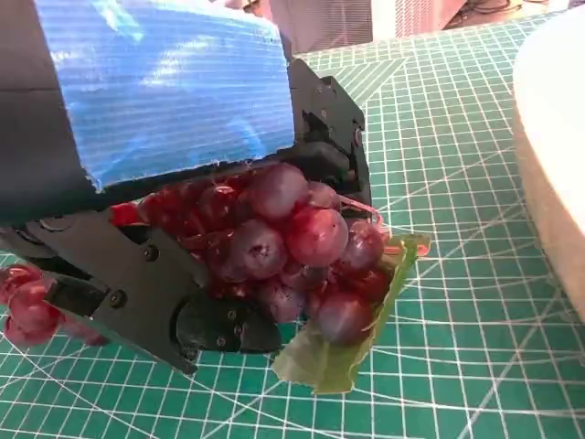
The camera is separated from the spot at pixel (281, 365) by 0.128 m.
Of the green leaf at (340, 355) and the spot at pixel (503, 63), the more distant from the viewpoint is the spot at pixel (503, 63).
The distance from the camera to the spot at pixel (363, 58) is 0.312 m.
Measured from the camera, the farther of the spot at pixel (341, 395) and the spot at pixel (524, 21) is the spot at pixel (524, 21).
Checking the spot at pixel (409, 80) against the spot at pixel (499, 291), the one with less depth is the spot at pixel (499, 291).
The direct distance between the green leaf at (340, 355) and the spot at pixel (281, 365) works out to 0.022 m.
